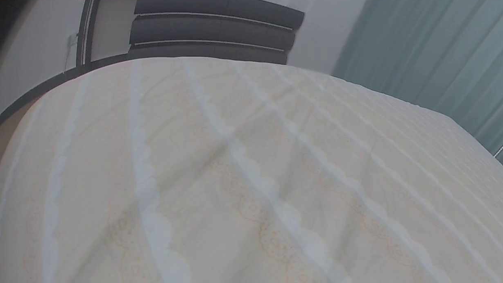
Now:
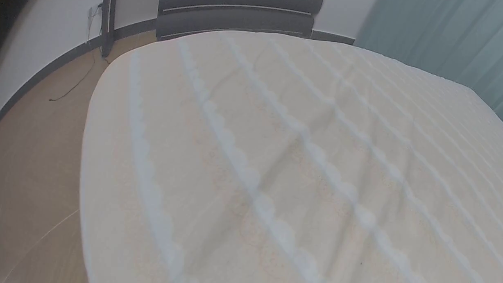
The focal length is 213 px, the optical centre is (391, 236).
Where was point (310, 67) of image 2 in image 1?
[225, 90]
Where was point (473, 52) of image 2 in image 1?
[449, 79]
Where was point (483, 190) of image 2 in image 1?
[478, 243]
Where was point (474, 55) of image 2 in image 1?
[450, 82]
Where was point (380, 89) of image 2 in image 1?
[326, 112]
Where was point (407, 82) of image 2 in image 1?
[370, 106]
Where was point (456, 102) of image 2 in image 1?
[434, 128]
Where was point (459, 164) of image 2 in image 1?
[441, 208]
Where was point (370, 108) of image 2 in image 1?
[299, 137]
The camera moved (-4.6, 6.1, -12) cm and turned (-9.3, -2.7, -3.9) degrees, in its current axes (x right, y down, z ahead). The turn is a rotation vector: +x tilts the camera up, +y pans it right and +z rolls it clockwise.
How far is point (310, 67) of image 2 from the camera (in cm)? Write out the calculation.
Match in image 1: (225, 90)
Lens distortion: too large to triangulate
Estimated depth ≈ 28.2 cm
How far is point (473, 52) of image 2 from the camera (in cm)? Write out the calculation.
Match in image 1: (449, 79)
Lens distortion: too large to triangulate
Estimated depth ≈ 111.6 cm
